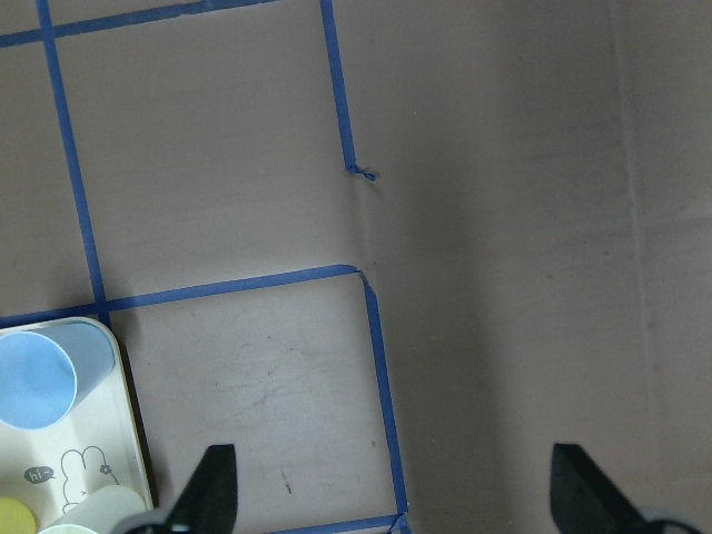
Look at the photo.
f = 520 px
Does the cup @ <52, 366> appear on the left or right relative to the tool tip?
Left.
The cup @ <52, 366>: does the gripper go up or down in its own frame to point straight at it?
Down.
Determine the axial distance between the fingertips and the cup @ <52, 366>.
291 mm.
